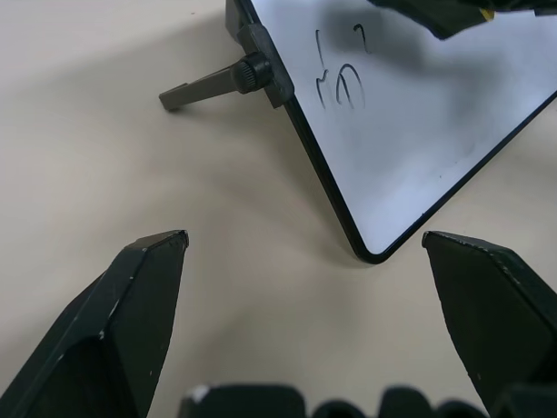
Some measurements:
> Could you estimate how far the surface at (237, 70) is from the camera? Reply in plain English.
The distance from the camera to the surface at (237, 70) is 5.0 inches.
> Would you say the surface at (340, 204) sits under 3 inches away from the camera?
No.
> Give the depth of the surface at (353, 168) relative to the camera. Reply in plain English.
The surface at (353, 168) appears at a camera distance of 6.1 inches.
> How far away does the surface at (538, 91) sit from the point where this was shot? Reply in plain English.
The surface at (538, 91) is at a depth of 9.4 inches.
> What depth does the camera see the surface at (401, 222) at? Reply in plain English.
The surface at (401, 222) appears at a camera distance of 6.6 inches.
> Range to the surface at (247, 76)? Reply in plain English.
Along the camera's viewing axis, the surface at (247, 76) is 5.0 inches out.
